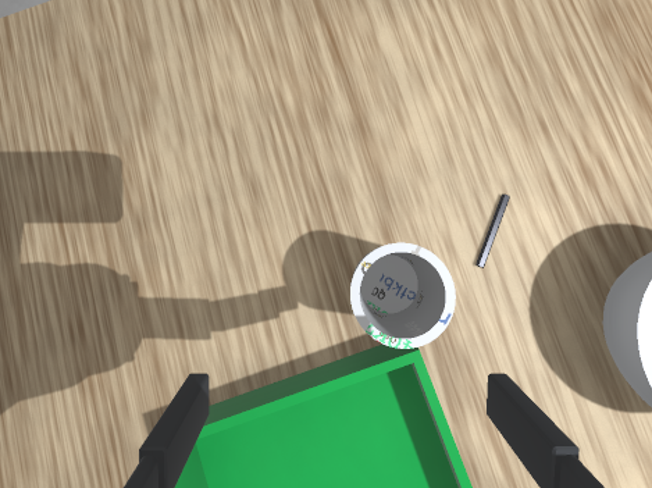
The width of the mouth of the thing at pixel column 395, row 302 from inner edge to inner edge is 4 centimetres.
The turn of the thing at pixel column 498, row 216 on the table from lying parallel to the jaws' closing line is 68 degrees.
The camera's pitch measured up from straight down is 5 degrees.
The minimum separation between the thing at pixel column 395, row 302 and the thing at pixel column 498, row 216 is 4 centimetres.
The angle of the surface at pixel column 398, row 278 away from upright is 90 degrees.
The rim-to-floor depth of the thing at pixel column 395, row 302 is 7 centimetres.
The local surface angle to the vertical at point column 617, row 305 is 12 degrees.
